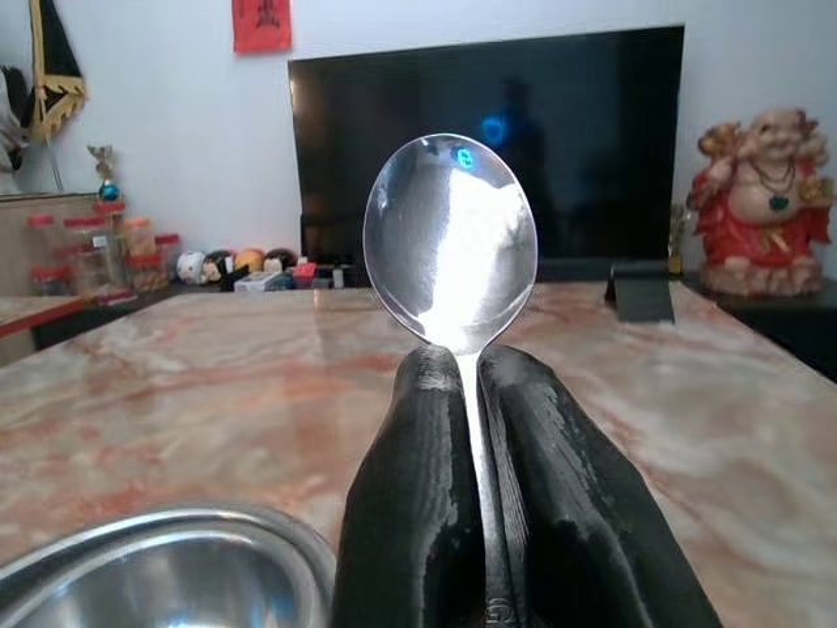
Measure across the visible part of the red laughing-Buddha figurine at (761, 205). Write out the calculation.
Real span ≈ 45.1 cm
Edge pixels: (753, 121), (770, 295)
Apparent span = sqrt((770 - 753)^2 + (295 - 121)^2) = 175 px
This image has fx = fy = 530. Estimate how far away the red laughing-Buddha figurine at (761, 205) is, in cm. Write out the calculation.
Depth = focal length * real span / apparent span = 530 * 45.1 / 175 = 136.6 cm
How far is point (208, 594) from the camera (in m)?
0.224
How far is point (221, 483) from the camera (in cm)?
36.0
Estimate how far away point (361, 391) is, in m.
0.491
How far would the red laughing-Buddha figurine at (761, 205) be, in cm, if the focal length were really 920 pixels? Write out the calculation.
Depth = focal length * real span / apparent span = 920 * 45.1 / 175 = 237.1 cm
